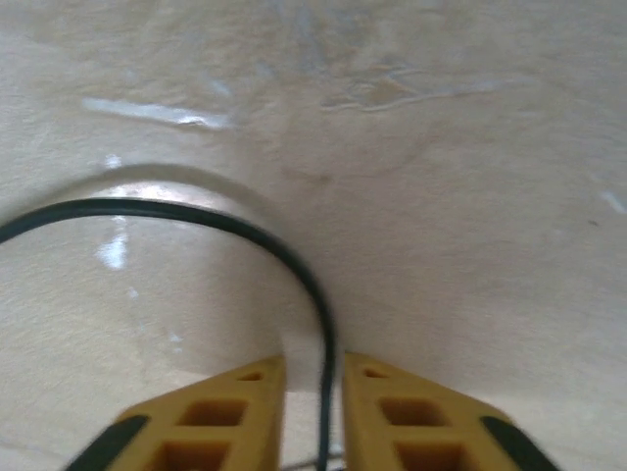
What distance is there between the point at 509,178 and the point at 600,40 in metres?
0.02

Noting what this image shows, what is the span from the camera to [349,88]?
63 millimetres

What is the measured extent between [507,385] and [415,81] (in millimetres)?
74

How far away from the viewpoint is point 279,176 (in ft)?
0.23

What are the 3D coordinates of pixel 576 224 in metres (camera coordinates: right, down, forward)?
(0.049, -0.002, 0.071)

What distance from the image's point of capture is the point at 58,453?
0.12 m

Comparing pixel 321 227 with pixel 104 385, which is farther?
pixel 104 385

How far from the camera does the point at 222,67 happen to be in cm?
6.2

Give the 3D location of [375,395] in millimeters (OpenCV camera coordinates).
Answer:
(12, 30, 72)

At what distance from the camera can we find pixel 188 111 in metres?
0.07

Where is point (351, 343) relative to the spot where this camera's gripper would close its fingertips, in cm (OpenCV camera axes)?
(0.9, -0.8, -0.5)

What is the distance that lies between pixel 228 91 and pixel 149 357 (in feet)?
0.22

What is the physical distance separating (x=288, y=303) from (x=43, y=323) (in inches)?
2.38

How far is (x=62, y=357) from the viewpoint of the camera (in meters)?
0.10

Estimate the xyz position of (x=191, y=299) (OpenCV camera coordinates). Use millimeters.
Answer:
(-27, 15, 86)

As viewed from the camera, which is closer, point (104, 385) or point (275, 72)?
point (275, 72)

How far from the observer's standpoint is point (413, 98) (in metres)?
0.06

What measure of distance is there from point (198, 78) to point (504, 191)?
0.186ft

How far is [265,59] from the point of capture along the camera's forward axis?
0.06 metres

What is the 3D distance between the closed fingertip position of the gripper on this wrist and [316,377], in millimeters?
2

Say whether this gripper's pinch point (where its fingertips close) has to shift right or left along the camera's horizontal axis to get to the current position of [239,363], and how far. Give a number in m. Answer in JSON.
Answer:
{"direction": "left", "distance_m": 0.018}

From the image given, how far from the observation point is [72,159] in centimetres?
7.2

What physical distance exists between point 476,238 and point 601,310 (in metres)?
0.03

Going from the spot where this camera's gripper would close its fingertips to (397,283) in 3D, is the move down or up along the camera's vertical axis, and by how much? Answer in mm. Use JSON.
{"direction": "up", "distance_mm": 24}
